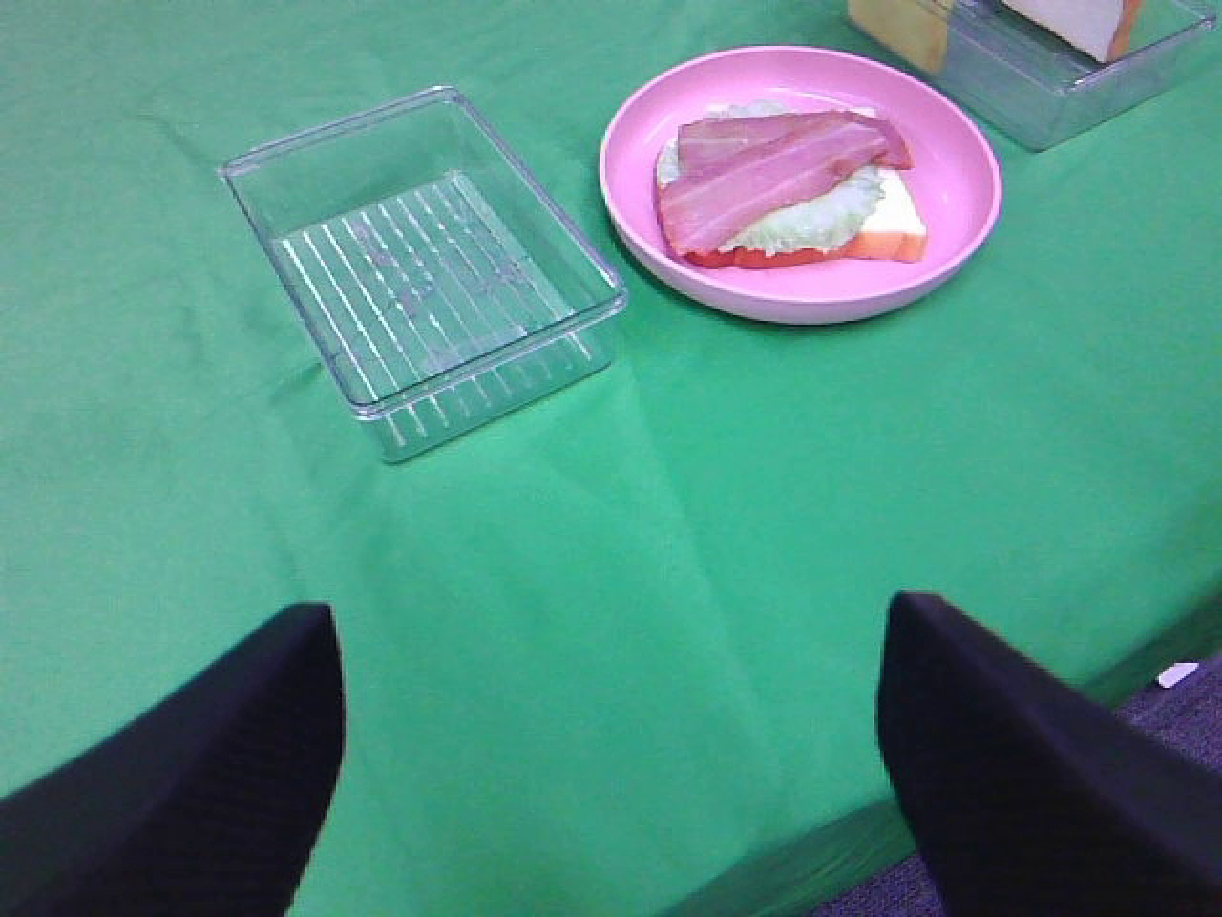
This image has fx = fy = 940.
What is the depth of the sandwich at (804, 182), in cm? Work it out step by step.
Physical size ≈ 13.1 cm
Endpoints: (657, 190), (902, 178)
Apparent size = √((902 - 657)² + (190 - 178)²) = 245 px
Depth = focal length · physical size / apparent size = 940 · 13.1 / 245 = 50.3 cm
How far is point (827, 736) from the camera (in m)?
0.351
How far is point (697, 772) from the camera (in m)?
0.343
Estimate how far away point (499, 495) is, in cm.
41.6
